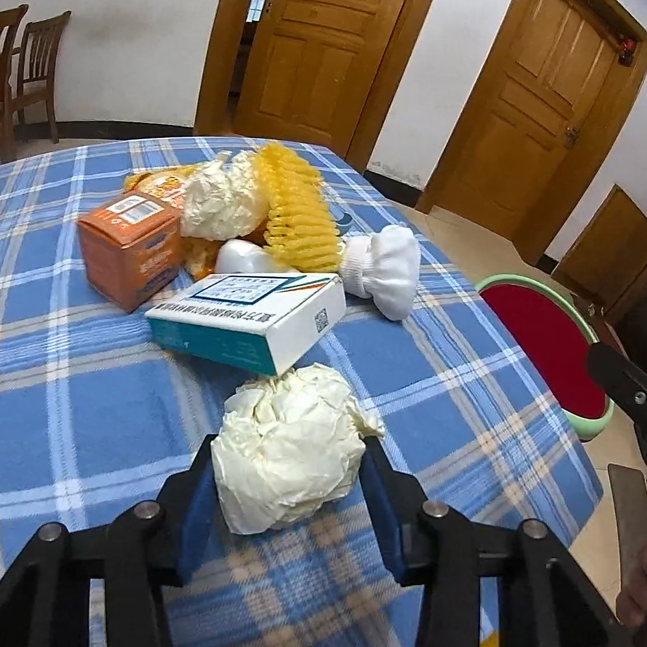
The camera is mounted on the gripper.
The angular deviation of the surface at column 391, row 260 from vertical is 42 deg.
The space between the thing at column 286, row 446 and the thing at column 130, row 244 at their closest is 9 centimetres.
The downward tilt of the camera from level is 44 deg.
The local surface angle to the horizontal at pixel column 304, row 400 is 14 deg.
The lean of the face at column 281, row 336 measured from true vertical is 38 deg.
